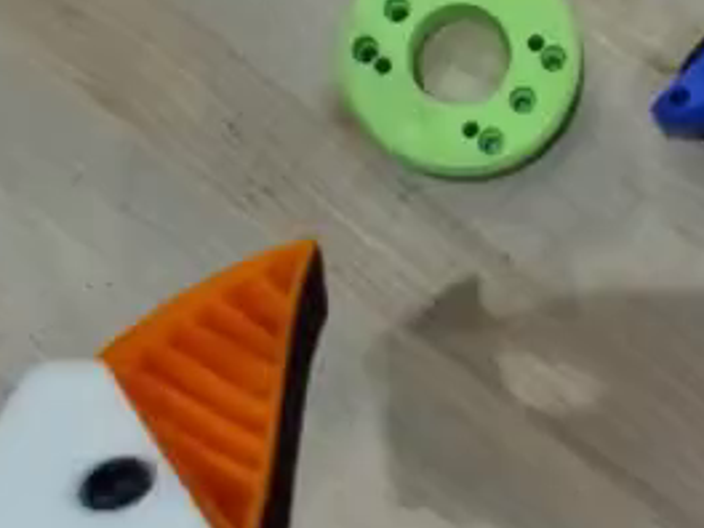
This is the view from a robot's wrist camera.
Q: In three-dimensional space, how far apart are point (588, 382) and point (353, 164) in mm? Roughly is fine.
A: approx 123 mm
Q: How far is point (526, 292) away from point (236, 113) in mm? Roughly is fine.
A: 132 mm or so.
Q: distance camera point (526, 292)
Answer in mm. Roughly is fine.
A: Somewhere near 369 mm.
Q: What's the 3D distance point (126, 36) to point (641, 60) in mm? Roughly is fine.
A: roughly 200 mm
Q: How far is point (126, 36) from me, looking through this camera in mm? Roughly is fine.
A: About 401 mm from the camera.
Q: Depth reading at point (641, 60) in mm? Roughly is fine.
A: The depth is 364 mm.
